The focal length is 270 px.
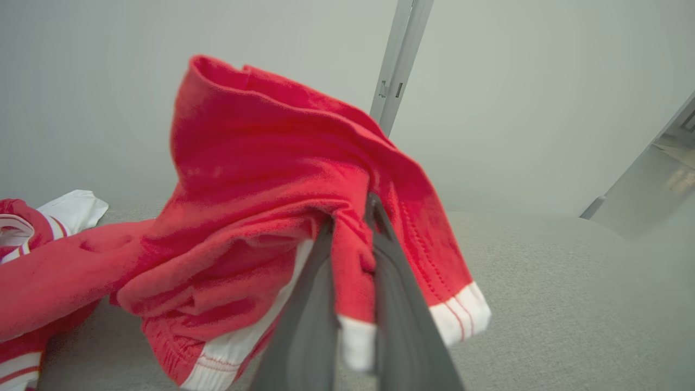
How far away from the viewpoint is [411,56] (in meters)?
0.569

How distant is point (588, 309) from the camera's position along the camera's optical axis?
1.147 feet

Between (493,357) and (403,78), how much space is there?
1.749 ft

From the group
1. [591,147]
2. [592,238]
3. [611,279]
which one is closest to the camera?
[611,279]

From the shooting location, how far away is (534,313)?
1.065 ft

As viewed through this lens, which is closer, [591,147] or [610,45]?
[610,45]

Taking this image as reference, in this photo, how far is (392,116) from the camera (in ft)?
2.128

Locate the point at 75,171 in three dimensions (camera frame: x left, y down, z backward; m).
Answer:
(0.640, -0.037, -0.599)

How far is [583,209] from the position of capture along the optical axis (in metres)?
1.006

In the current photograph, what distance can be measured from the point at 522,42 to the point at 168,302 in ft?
2.519

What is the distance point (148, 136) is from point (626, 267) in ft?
3.256

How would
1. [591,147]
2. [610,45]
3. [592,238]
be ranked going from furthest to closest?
[591,147] → [610,45] → [592,238]

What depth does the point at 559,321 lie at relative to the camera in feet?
1.062

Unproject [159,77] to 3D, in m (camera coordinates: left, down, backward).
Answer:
(0.370, -0.217, -0.513)

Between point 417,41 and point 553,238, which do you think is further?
point 417,41

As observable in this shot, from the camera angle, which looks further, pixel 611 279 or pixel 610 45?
pixel 610 45

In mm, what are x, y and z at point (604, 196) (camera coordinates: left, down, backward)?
(-978, 38, -970)

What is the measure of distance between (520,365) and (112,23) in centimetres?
78.4

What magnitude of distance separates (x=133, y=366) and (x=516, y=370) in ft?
1.159

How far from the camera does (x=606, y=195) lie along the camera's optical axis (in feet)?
3.171

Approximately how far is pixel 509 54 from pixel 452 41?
0.492ft

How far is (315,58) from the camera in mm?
537

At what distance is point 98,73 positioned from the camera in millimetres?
491
